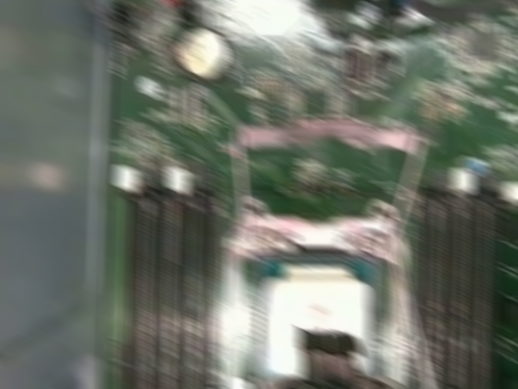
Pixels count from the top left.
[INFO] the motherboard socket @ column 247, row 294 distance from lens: 8.4 inches
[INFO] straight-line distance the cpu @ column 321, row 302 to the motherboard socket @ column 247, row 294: 1.3 inches
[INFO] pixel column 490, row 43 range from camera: 8.0 inches
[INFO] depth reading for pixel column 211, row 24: 8.4 inches
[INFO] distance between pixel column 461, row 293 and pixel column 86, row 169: 6.5 inches
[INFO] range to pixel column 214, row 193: 8.3 inches
